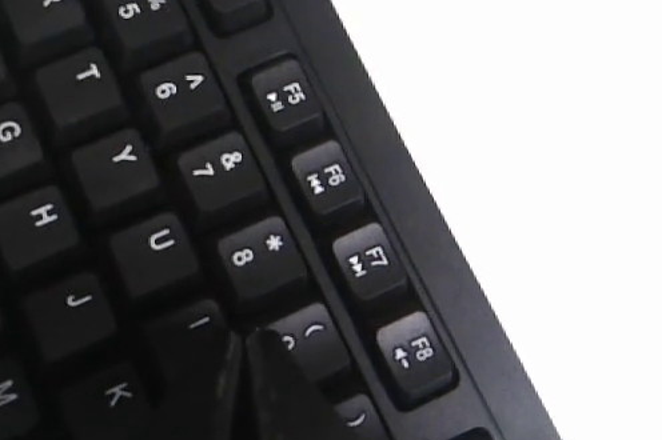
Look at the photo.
Input: So if I just push forward from here, do I pass within 2.6 centimeters of the keyboard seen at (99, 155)?
Output: no
Input: Tell me the distance from the viewpoint to the keyboard. Give it in cm.
Output: approx. 13.2 centimeters
